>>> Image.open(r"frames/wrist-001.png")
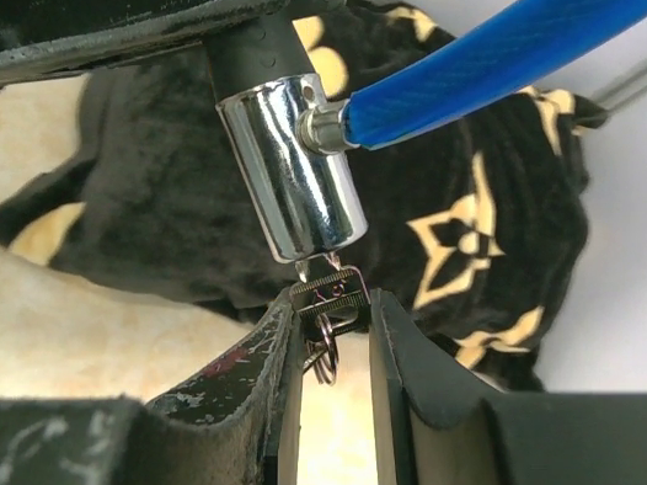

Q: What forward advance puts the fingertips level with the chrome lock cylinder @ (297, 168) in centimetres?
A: 0.6 centimetres
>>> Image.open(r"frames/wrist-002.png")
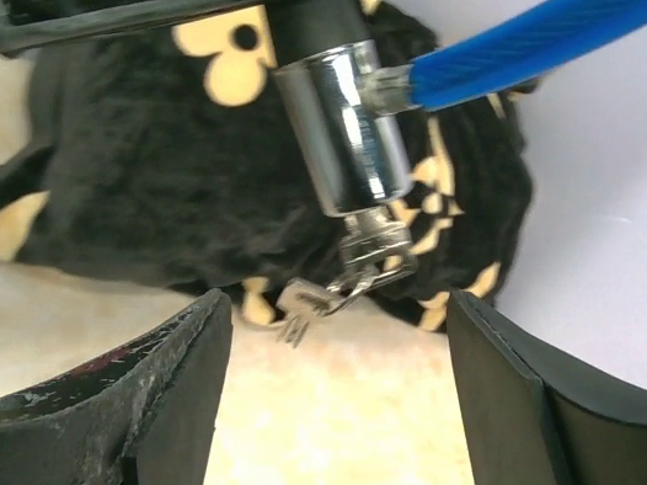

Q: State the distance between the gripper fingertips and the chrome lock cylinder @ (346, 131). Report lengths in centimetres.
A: 4.8 centimetres
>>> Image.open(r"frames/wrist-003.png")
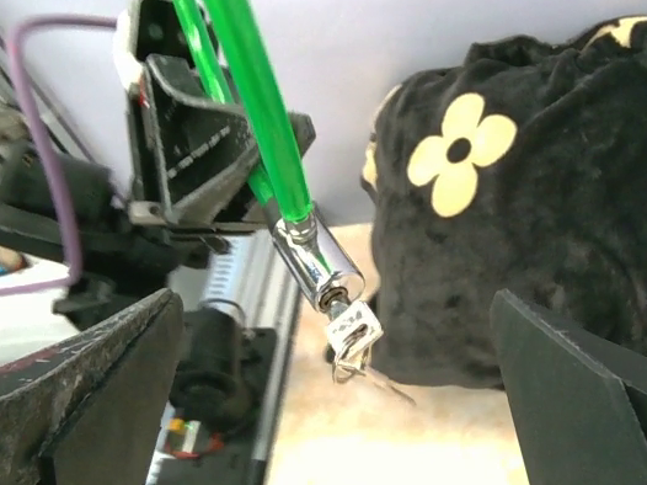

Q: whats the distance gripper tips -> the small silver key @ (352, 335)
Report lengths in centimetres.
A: 4.1 centimetres
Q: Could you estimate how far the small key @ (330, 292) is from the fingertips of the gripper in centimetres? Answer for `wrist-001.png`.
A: 1.6 centimetres
